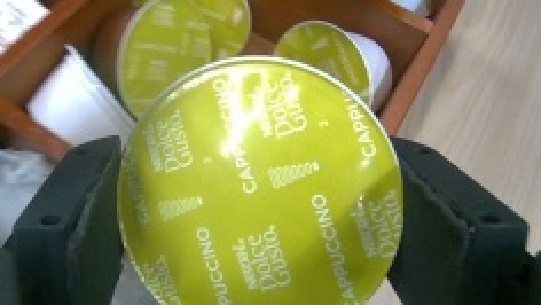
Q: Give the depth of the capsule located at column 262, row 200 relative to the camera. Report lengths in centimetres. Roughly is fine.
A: 8
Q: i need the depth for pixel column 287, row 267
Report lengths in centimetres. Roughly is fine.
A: 8
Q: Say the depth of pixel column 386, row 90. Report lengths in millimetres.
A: 212
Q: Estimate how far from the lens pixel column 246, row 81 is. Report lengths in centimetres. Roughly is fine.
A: 8
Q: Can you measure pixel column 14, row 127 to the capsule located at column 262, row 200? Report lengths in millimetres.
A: 112
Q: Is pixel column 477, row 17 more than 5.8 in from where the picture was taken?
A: yes
